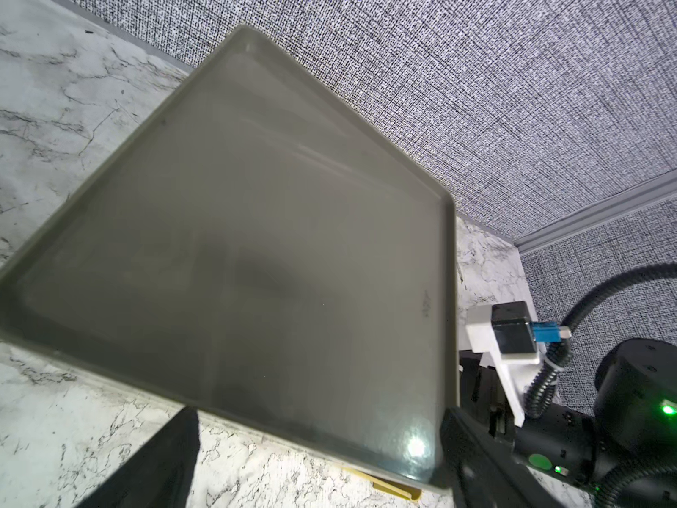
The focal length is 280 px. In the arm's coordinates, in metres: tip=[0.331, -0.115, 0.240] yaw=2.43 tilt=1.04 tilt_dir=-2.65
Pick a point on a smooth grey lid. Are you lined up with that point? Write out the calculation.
Smooth grey lid: pixel (237, 274)
Spot straight below the gripper: (278, 415)
Gap right in the picture ≈ -0.025 m
Gap up in the picture ≈ 0.052 m
Picture right, in the arm's axes = (cos(yaw), sin(yaw)) = (cos(2.43), sin(2.43)) = (-0.757, 0.653)
Picture up, in the arm's axes = (-sin(yaw), cos(yaw)) = (-0.653, -0.757)
Move = gap right · picture right + gap up · picture up = -0.025 · (-0.757, 0.653) + 0.052 · (-0.653, -0.757) = (-0.015, -0.056) m
Target = tip + move = (0.331, -0.115) + (-0.015, -0.056) = (0.316, -0.171) m
Distance to move = √((-0.015)² + (-0.056)²) = 0.058 m
Lined up (within 0.02 m)? 0.058 ≥ 0.02, so no
